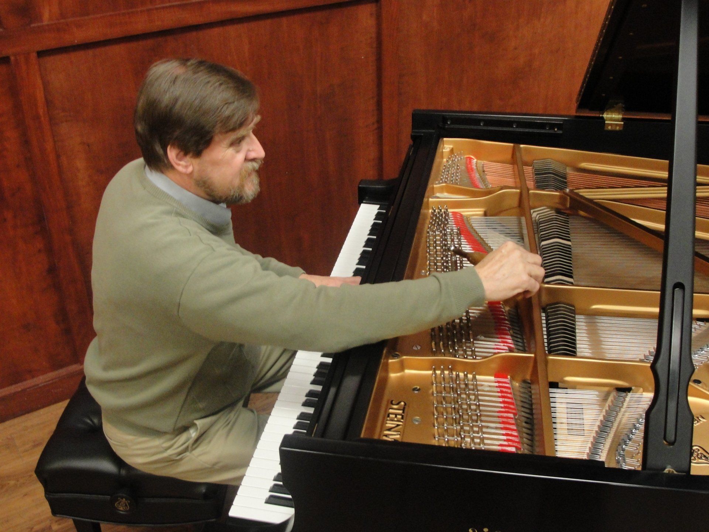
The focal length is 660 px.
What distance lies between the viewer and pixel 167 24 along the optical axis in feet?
9.00

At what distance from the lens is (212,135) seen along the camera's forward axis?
165 centimetres

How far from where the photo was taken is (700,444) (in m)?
1.46

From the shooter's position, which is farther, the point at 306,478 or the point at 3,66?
the point at 3,66

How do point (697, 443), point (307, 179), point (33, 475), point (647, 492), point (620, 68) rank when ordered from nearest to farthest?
point (647, 492), point (697, 443), point (620, 68), point (33, 475), point (307, 179)

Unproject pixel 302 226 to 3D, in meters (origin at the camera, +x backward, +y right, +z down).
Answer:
(-3.61, -0.28, -0.22)

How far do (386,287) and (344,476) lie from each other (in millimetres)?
464

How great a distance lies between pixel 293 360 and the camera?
2283mm

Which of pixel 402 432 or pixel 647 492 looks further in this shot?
pixel 402 432

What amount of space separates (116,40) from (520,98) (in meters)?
2.11

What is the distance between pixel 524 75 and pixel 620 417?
2.47 m

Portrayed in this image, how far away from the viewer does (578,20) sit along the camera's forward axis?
11.3ft

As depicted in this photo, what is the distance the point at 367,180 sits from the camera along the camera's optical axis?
2686 mm

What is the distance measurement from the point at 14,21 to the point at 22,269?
1008mm

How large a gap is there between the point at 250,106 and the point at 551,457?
1.09 metres

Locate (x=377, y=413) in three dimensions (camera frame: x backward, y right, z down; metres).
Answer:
(-1.47, 0.05, 0.33)

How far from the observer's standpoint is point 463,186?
238cm

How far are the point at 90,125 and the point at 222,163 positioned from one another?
1.33 metres

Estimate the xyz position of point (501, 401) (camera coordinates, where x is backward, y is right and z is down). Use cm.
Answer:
(-157, 35, 32)

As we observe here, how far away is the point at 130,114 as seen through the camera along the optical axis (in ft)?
9.22

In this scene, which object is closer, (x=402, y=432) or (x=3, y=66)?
(x=402, y=432)

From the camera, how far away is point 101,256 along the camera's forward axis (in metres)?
1.68

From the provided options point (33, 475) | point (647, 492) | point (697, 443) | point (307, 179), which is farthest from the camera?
point (307, 179)
